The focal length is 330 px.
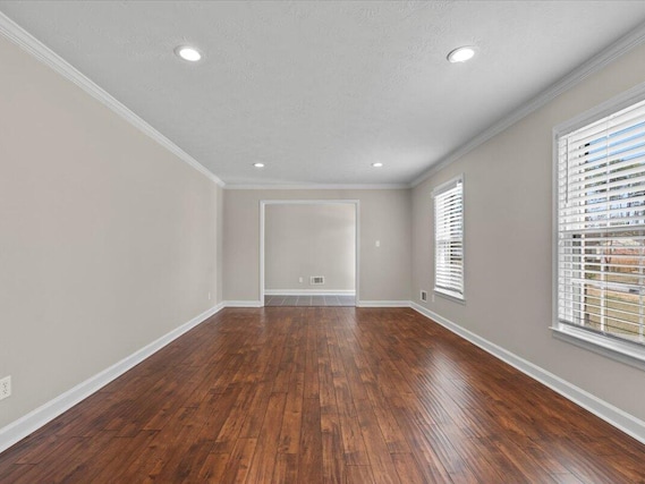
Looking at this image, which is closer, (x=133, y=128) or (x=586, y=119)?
(x=586, y=119)

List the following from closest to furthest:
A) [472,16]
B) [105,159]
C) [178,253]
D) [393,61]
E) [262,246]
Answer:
[472,16]
[393,61]
[105,159]
[178,253]
[262,246]

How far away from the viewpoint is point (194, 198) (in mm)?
4891

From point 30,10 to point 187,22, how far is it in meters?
0.85

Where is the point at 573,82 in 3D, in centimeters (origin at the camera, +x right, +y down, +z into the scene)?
(188, -121, 257)

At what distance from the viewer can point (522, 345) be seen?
3.19 m

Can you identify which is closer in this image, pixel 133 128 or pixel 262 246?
pixel 133 128

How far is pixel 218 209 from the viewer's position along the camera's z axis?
613cm

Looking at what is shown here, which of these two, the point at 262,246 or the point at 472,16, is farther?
the point at 262,246

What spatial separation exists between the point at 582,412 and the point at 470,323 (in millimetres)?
1803

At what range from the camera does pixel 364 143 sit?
407 cm

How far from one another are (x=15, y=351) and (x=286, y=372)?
6.54 feet

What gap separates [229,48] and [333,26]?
69 centimetres

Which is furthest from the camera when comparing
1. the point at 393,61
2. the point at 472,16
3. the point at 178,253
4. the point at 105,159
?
the point at 178,253

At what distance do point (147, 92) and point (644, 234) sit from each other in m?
3.73

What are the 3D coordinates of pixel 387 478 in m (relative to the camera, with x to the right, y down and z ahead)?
(0.32, 1.19, 1.66)

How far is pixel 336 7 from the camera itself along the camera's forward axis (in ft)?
5.85

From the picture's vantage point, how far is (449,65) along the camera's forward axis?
2.39 m

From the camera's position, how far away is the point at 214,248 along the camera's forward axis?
592 centimetres

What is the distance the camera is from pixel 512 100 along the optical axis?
2.99 metres

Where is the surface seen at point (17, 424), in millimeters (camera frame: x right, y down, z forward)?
(-1833, 1096, 1896)

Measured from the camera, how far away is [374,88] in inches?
106

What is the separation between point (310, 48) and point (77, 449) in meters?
2.81
